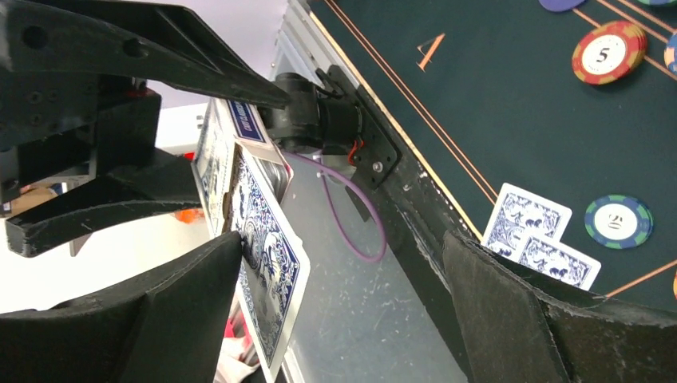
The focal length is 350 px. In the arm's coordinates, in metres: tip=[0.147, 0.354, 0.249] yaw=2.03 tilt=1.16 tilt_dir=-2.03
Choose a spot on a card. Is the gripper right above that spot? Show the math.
Card: at (525, 211)
Going straight down, the gripper lands at: (340, 257)
Offset right in the image: about -0.035 m (measured in the arm's xy plane; from this camera angle, the point appears right of the landing spot)
Offset up in the image: about 0.012 m
Image right, in the arm's axes = (cos(yaw), sin(yaw)) = (cos(2.03), sin(2.03)) = (-0.443, 0.896)
Image up, in the arm's axes = (-sin(yaw), cos(yaw)) = (-0.896, -0.443)
Move = offset right * image right + offset up * image up = -0.035 * (-0.443, 0.896) + 0.012 * (-0.896, -0.443) = (0.005, -0.037) m
Target = tip + move = (0.147, 0.354) + (0.005, -0.037) = (0.152, 0.317) m
Length of the move = sqrt(0.005^2 + (-0.037)^2) = 0.037 m
Lined up (within 0.02 m)? 0.037 >= 0.02, so no
